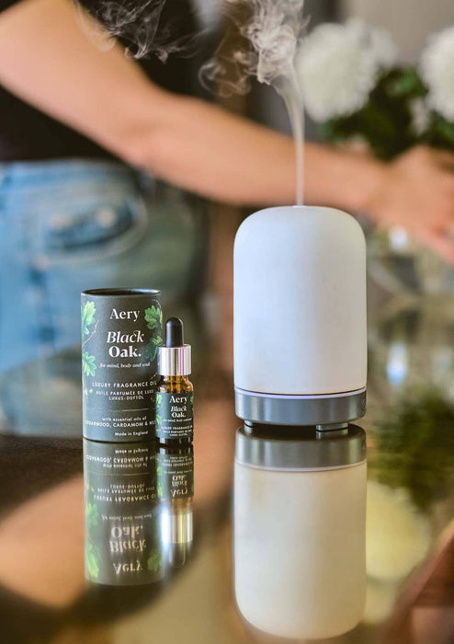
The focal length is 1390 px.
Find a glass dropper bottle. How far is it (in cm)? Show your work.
Pixel: (175, 388)
Opposite edges: (175, 317), (175, 443)
Apparent size = 443 − 317 = 126 px
True size ≈ 8.7 cm
Depth = focal length × true size ÷ apparent size = 1390 × 8.7 ÷ 126 = 96.0 cm
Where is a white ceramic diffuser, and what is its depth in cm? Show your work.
Pixel: (300, 316)
Opposite edges: (299, 206), (300, 423)
Apparent size = √((300 − 299)² + (423 − 206)²) = 217 px
True size ≈ 15.2 cm
Depth = focal length × true size ÷ apparent size = 1390 × 15.2 ÷ 217 = 97.4 cm
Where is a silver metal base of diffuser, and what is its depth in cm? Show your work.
Pixel: (300, 408)
Opposite edges: (235, 408), (365, 408)
Apparent size = 365 − 235 = 130 px
True size ≈ 9.1 cm
Depth = focal length × true size ÷ apparent size = 1390 × 9.1 ÷ 130 = 97.3 cm
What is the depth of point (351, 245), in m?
0.983
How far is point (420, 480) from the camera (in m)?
0.890
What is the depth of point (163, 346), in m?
0.967
